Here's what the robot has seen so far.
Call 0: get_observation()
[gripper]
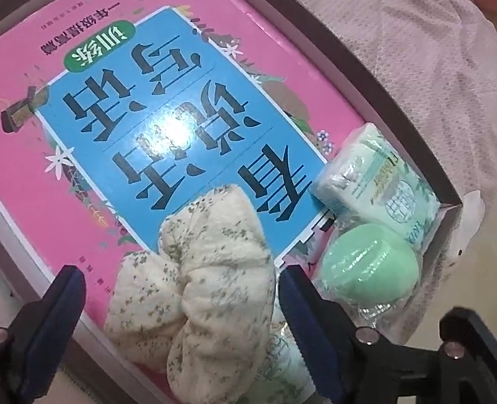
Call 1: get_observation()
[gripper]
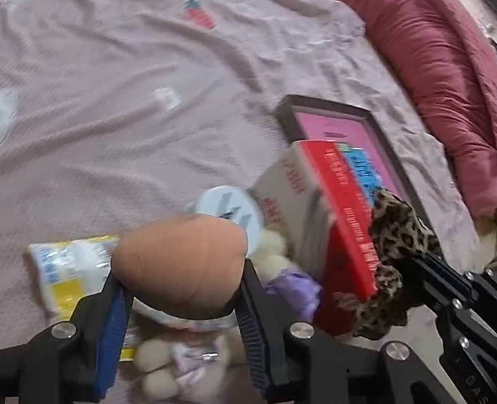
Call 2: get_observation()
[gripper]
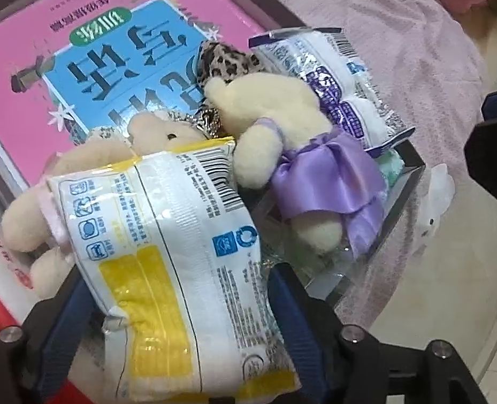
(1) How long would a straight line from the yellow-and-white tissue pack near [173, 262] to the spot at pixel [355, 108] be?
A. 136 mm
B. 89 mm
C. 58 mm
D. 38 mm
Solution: A
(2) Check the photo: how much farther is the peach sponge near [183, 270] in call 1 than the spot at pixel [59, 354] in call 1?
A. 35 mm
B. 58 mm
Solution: A
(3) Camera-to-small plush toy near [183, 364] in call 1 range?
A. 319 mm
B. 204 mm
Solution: B
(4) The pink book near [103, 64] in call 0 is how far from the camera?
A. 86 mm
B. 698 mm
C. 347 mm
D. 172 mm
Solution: D
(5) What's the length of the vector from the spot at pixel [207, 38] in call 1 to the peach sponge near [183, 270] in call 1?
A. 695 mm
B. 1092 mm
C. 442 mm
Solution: C
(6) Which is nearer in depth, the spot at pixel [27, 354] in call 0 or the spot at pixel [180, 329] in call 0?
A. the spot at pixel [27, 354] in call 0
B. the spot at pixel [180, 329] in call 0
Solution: A
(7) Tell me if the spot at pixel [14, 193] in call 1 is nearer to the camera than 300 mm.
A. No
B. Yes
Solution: B
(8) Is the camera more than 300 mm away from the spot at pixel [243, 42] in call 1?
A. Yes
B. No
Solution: A
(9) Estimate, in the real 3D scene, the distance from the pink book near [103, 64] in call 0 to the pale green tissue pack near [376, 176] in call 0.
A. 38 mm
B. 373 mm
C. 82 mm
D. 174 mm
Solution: D
